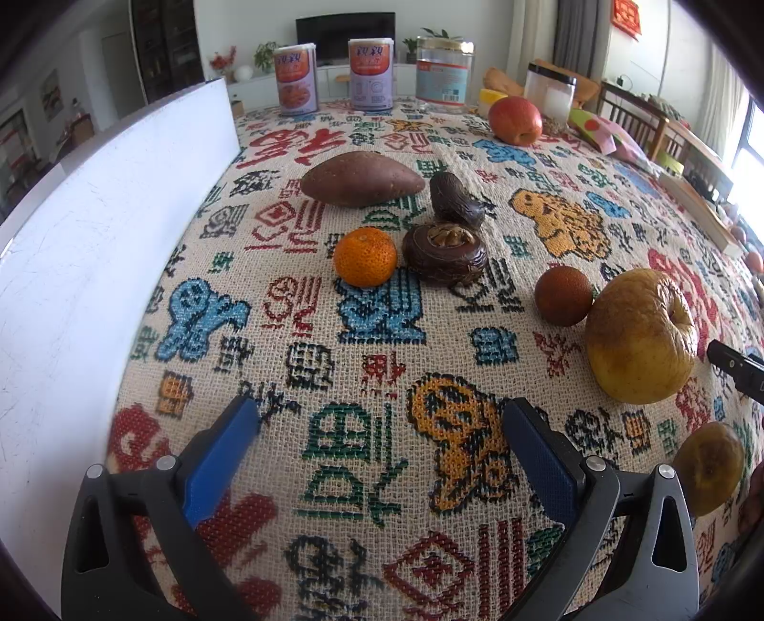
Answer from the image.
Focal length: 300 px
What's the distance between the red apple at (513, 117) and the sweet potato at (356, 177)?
236 millimetres
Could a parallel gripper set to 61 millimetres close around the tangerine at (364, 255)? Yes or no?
yes
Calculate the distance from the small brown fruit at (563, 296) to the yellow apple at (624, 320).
36 millimetres
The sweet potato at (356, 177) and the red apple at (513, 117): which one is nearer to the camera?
the sweet potato
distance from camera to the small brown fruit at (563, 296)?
121 millimetres
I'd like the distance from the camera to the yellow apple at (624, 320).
88 millimetres
